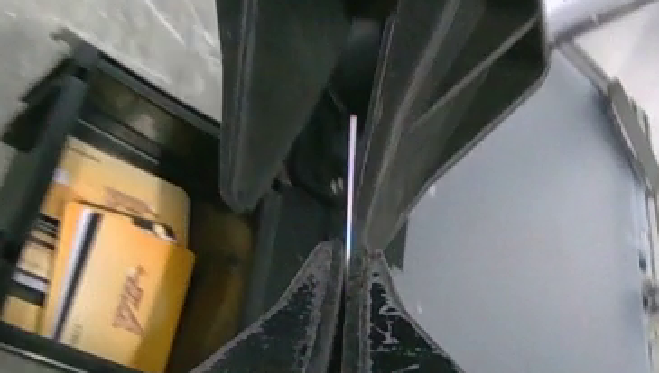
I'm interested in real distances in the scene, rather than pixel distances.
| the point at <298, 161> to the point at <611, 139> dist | 21.6 inches |
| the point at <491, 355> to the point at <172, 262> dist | 12.3 inches |
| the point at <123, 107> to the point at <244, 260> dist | 4.3 inches |
